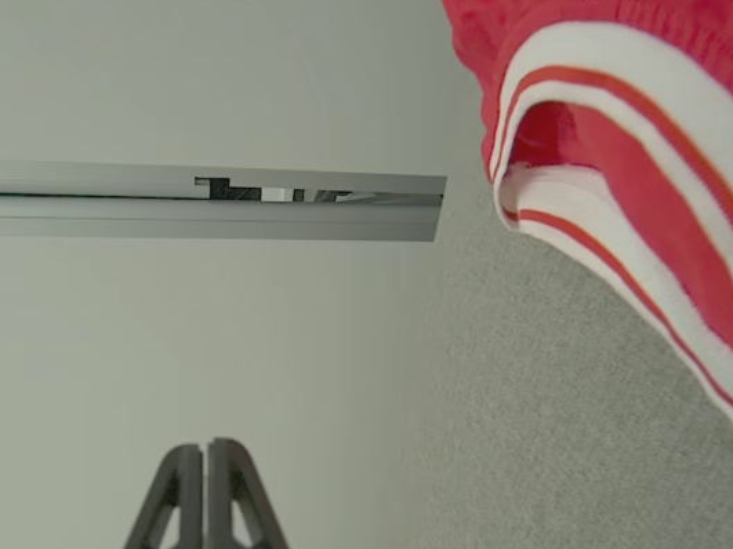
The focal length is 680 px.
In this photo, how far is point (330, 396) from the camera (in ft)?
2.500

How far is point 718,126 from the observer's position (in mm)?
151

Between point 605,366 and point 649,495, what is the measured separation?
4.4cm

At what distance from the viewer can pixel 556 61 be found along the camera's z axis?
0.625 feet

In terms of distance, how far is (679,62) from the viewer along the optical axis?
15.7cm

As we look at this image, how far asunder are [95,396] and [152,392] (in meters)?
0.064

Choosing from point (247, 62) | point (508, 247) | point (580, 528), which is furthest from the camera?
point (247, 62)

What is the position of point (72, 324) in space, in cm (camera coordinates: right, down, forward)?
(-30.9, 4.8, 68.1)

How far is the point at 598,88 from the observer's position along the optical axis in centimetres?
17.9

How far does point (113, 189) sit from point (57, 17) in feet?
0.509

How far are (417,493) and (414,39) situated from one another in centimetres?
43.9

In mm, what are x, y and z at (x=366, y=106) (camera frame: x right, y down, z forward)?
(-5, -153, 688)

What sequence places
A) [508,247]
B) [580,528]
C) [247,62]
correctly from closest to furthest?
[580,528], [508,247], [247,62]

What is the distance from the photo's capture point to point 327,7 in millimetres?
652

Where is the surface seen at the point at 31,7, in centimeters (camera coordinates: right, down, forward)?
(-29.3, -23.8, 59.5)

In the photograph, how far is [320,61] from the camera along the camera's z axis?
0.665 metres

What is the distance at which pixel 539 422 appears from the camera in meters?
0.264

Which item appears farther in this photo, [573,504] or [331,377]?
[331,377]

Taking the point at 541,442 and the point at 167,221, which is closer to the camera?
the point at 541,442

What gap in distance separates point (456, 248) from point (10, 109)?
46.7 cm

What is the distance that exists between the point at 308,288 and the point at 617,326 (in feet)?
1.691

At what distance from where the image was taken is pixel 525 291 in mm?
291

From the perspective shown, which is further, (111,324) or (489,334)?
(111,324)
